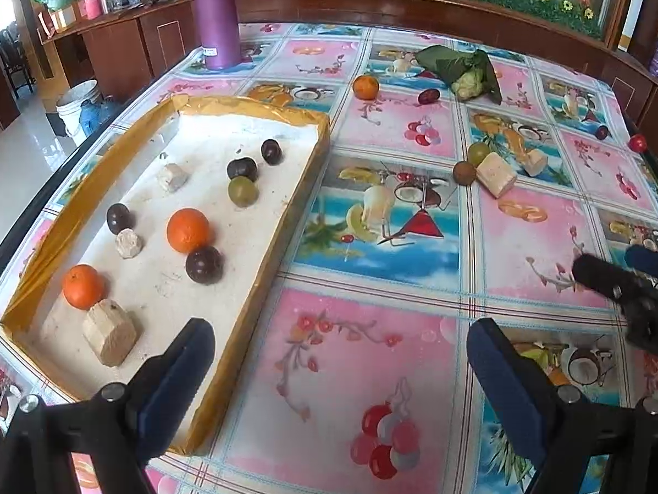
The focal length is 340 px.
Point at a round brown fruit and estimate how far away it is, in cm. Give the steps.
Pixel: (205, 261)
Edge pixels: (203, 246), (203, 284)
Span in pixels = 284 − 246 = 38 px
Physical span ≈ 2.6 cm
Depth = focal length × physical span ÷ span in pixels = 340 × 2.6 ÷ 38 = 23.3 cm
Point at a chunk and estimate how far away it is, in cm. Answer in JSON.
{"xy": [108, 328], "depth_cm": 16.8}
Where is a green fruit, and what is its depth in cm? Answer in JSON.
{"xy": [242, 189], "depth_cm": 26.6}
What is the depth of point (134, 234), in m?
0.240
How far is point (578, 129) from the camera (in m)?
0.392
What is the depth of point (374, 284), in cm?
23.4
